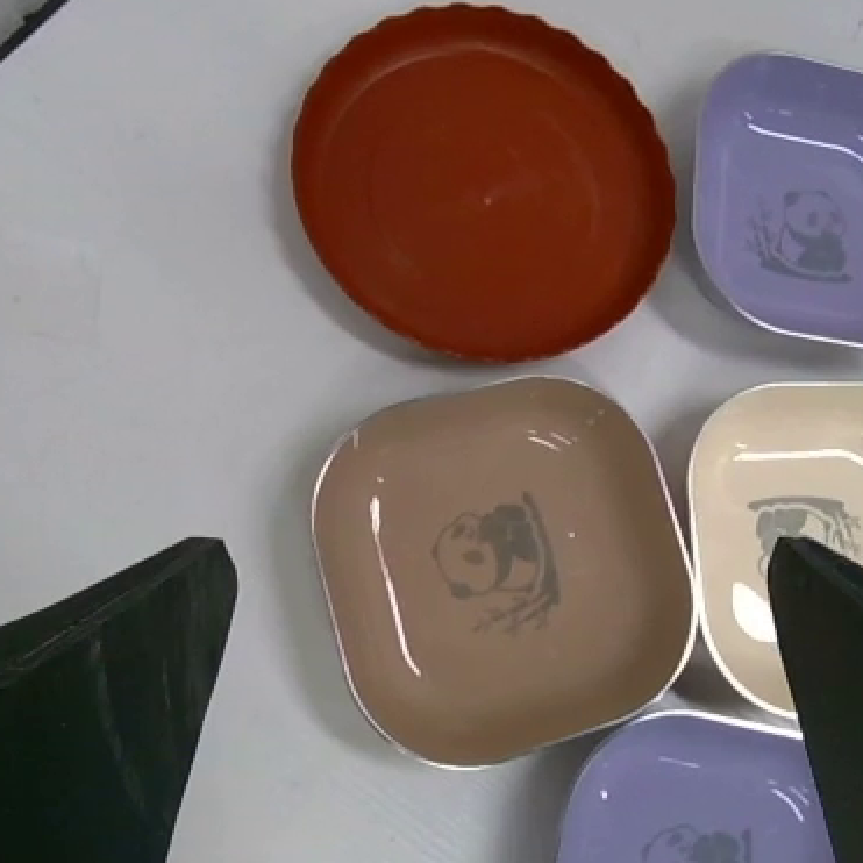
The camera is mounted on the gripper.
How far left or right of the fingertips is the lavender rounded-square plate seen at (x=829, y=194)?
Answer: For the lavender rounded-square plate seen at (x=829, y=194): 15.8 centimetres to the right.
Are the gripper fingertips closer than 10 centimetres to the tan-pink plate seen at (x=508, y=573)? (Y/N)
Answer: N
to reach the round red-orange plate seen at (x=487, y=189) do the jaws go right? (Y/N)
Answer: N
If the end effector travels 70 centimetres straight along where it's pointed, does it stop short of the lavender rounded-square plate seen at (x=829, y=194)? (Y/N)
Answer: N
